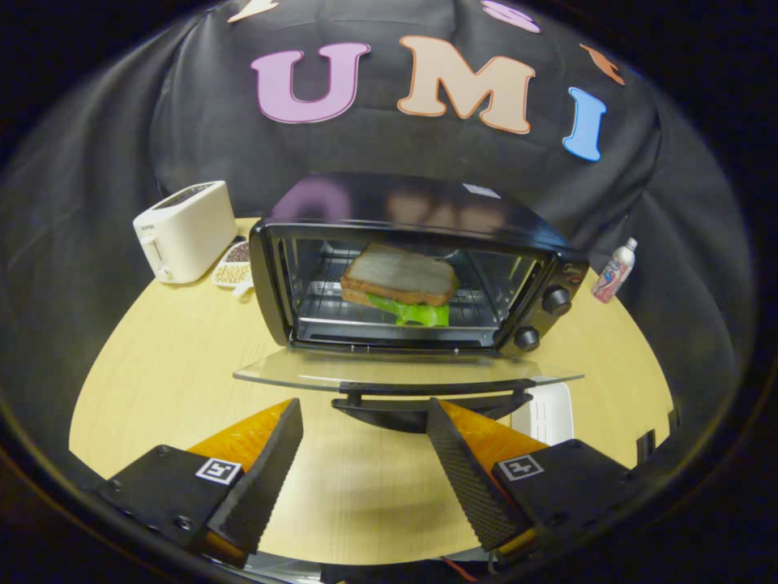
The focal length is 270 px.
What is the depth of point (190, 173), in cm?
54.9
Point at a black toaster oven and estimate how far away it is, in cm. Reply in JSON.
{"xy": [453, 221], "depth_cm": 22.7}
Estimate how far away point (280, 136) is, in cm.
51.5
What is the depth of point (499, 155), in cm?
53.2
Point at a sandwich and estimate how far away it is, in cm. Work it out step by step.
Position in the image: (395, 281)
Edges: (345, 272), (449, 300)
Span in the image = √((449 - 345)² + (300 - 272)²) = 108 px
True span ≈ 12.0 cm
Distance = focal length × true span / span in the image = 270 × 12.0 / 108 = 30.0 cm
